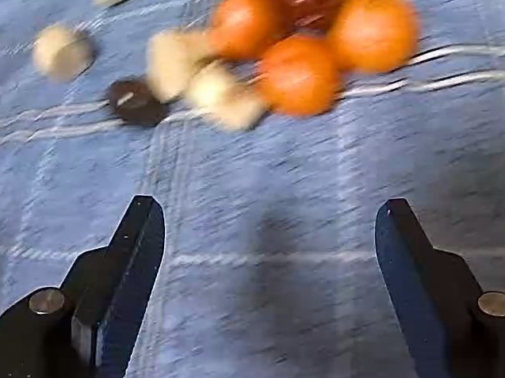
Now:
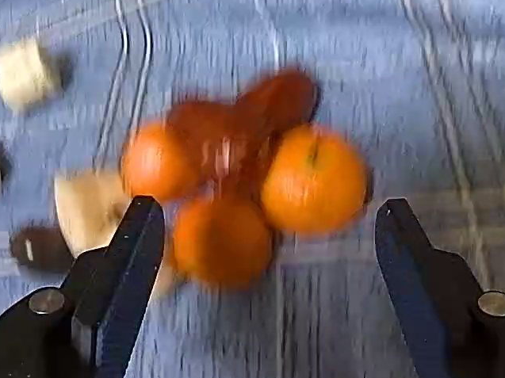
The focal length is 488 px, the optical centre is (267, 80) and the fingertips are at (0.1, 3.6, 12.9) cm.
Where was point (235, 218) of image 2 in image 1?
[308, 57]
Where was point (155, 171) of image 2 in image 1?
[242, 26]
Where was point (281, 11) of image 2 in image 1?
out of view
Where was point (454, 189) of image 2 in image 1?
[486, 42]
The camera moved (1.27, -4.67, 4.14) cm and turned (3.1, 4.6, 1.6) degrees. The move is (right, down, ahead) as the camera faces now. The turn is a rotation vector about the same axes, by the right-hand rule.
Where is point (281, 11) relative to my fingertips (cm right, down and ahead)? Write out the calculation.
In image 1: out of view, so can't triangulate
Depth ~ 23.4 cm
Right of the camera = (x - centre x) * depth / focal length = (281 - 267) * 23.4 / 488 = 0.7 cm
Down from the camera = (y - centre y) * depth / focal length = (11 - 80) * 23.4 / 488 = -3.3 cm
From the fingertips = (right, down, depth) - fingertips = (0.7, -3.3, 23.4) - (0.1, 3.6, 12.9) = (0.6, -6.9, 10.5) cm
Between the fingers? no
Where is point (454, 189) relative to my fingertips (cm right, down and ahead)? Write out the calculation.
In image 1: (486, 42)
Lens distortion: too large to triangulate
Depth ~ 16.1 cm
Right of the camera ~ 6.7 cm
Down from the camera ~ 3.9 cm
From the fingertips = (right, down, depth) - fingertips = (6.7, 3.9, 16.1) - (0.1, 3.6, 12.9) = (6.6, 0.3, 3.2) cm
Between the fingers? no
